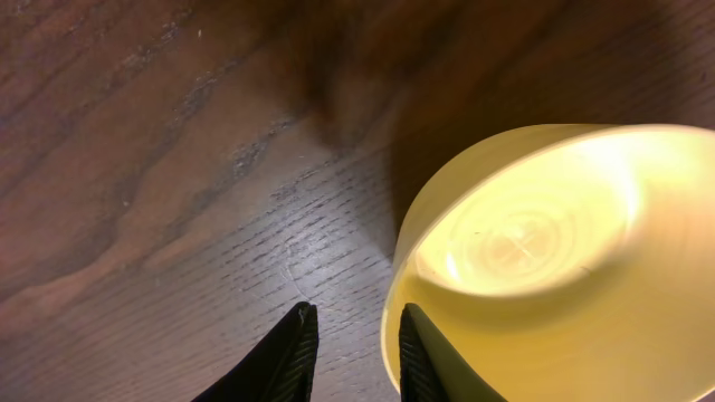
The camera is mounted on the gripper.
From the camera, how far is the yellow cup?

14.3 cm

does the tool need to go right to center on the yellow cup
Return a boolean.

True

